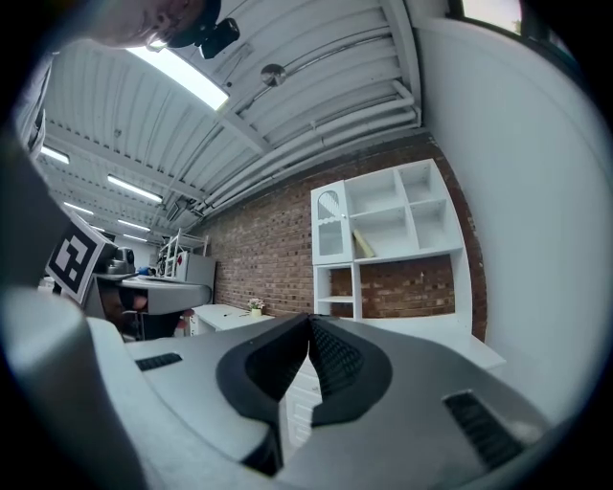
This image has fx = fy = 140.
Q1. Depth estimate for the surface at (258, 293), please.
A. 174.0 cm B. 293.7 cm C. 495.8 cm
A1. A

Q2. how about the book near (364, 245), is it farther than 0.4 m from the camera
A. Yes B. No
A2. A

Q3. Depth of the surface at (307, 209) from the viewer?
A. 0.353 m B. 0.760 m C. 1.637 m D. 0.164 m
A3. C

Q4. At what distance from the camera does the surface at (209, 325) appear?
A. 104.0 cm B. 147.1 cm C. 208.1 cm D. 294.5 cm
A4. B

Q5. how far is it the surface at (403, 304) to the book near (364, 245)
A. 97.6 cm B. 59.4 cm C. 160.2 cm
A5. B

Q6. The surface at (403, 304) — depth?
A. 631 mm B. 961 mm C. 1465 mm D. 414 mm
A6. B

